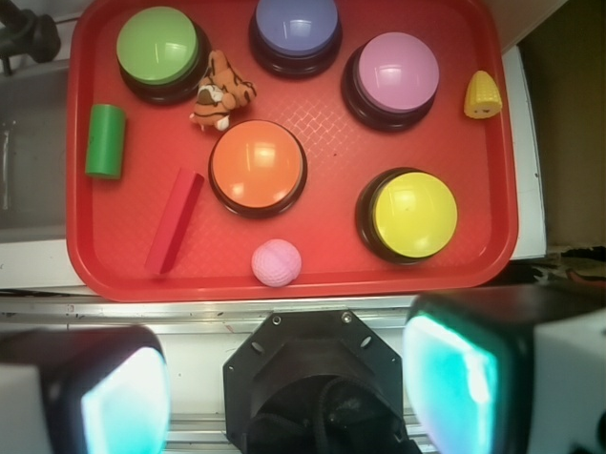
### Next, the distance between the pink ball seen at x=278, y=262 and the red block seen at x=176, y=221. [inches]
Roughly 3.7 in in a straight line.

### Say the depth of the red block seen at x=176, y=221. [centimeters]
The red block seen at x=176, y=221 sits about 26.1 cm away.

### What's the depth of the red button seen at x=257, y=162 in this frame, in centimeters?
25.5 cm.

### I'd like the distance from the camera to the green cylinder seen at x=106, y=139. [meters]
Depth: 0.262 m.

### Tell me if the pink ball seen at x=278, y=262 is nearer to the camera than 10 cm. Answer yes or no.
No

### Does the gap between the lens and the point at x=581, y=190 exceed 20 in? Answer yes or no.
No

